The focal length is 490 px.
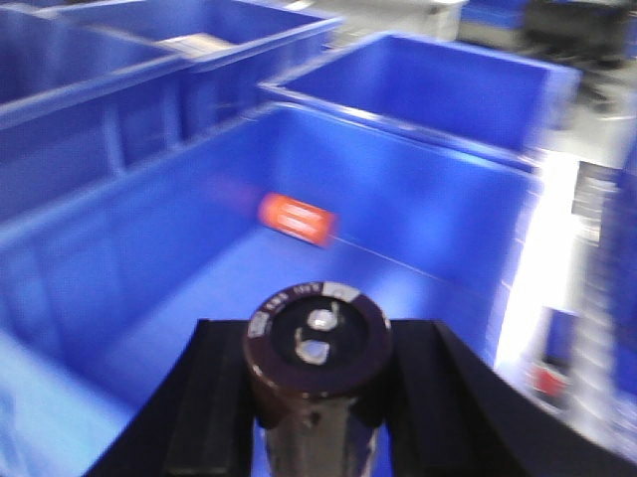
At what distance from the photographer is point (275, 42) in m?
0.782

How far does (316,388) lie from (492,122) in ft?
2.987

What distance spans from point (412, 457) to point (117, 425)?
0.214 m

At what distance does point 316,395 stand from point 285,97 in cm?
53.5

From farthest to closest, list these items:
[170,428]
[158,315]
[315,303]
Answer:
[158,315]
[315,303]
[170,428]

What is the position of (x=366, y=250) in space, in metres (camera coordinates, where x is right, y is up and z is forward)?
(0.058, -0.035, 0.627)

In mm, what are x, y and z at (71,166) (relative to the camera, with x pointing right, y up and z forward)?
(-269, 61, 539)

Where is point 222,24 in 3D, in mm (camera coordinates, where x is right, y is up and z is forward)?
(-200, 404, 1013)

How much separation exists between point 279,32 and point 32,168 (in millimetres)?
610

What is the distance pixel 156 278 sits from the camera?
46.9 centimetres

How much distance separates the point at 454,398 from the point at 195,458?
4.9 cm

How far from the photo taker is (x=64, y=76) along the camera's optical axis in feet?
2.331

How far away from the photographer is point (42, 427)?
29.4cm

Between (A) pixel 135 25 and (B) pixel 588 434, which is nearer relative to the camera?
(B) pixel 588 434

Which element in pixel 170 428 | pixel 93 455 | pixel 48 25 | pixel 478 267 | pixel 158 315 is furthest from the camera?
pixel 48 25

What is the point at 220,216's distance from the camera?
52.3 centimetres

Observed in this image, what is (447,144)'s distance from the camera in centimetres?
53.2

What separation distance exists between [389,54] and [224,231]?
55.7 centimetres

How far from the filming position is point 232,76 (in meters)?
0.702

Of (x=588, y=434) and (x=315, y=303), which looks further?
(x=588, y=434)

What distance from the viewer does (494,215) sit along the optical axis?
534mm

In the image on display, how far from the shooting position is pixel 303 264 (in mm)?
591
